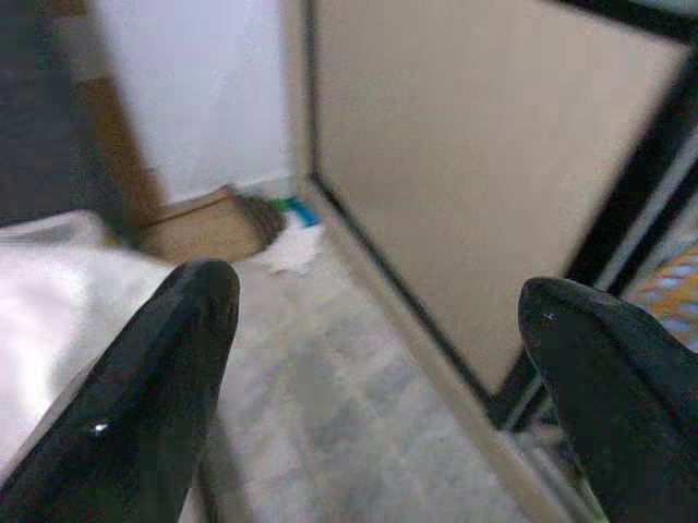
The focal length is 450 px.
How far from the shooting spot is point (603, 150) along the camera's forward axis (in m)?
0.441

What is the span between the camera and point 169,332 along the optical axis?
2.71 inches

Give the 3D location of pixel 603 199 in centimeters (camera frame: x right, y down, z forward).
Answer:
(25.7, -6.3, 45.6)

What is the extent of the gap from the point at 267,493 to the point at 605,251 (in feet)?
2.090

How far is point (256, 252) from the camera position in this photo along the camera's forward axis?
1.110 m

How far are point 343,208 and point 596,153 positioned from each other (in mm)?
707

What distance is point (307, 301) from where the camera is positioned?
1.032m

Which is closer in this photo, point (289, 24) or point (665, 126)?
point (665, 126)

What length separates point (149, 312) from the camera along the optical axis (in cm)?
7.3

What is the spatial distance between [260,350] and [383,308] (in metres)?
0.284

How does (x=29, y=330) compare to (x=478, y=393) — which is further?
(x=478, y=393)

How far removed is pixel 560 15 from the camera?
17.34 inches

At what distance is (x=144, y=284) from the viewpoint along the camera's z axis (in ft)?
1.483

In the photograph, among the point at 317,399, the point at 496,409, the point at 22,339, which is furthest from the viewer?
the point at 317,399

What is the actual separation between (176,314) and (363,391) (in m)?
0.847

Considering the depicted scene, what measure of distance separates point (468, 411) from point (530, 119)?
53.3 centimetres

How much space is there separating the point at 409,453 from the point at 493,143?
0.556 m

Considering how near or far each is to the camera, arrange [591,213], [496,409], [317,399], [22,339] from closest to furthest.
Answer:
1. [22,339]
2. [591,213]
3. [496,409]
4. [317,399]

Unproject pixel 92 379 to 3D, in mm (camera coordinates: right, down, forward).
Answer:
(-36, 16, 61)

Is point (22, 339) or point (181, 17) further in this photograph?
point (181, 17)

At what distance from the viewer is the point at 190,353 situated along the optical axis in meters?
0.073

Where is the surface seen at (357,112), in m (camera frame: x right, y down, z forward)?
(0.008, -0.292, 0.878)

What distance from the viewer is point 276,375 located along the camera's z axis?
89.4 centimetres
